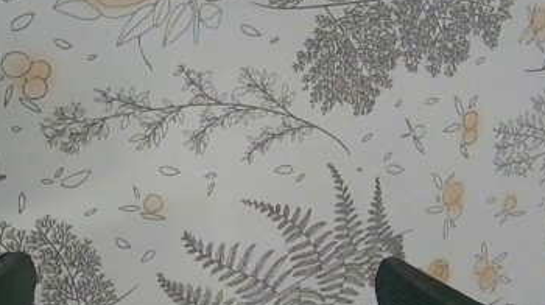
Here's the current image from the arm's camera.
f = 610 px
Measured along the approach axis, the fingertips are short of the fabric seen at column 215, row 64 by 106 millimeters.
